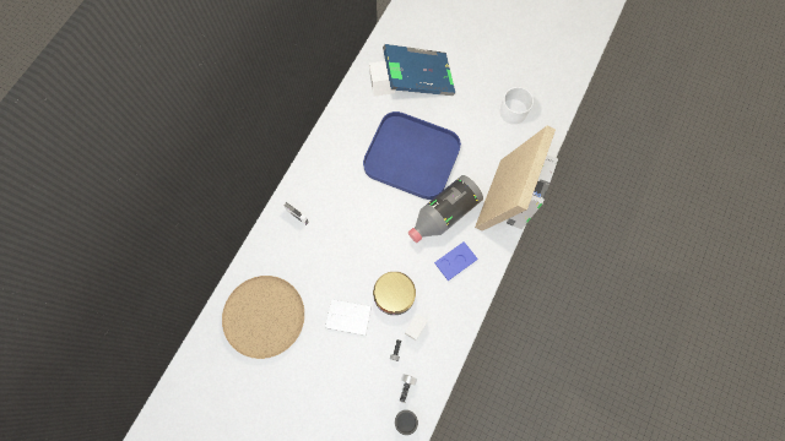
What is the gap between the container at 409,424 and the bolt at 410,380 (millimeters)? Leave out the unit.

11

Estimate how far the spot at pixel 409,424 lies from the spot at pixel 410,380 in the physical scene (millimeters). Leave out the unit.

82

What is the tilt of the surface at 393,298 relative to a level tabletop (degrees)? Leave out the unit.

0

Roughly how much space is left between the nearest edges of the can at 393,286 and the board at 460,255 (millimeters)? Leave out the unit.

63

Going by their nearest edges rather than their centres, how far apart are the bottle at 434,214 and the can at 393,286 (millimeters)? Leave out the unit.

68

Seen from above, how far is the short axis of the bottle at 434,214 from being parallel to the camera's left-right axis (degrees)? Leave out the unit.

50

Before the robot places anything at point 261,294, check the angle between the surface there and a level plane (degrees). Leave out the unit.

0

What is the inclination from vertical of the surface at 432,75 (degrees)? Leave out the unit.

65

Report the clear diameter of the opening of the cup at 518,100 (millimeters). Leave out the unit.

61

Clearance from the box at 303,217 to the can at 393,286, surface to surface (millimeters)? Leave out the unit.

195

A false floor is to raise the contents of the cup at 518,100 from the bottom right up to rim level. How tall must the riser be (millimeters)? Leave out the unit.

47

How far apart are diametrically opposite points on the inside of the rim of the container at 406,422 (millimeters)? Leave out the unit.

36

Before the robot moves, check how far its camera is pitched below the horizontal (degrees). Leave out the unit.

72

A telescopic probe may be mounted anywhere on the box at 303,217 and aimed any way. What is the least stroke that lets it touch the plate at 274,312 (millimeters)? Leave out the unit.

123

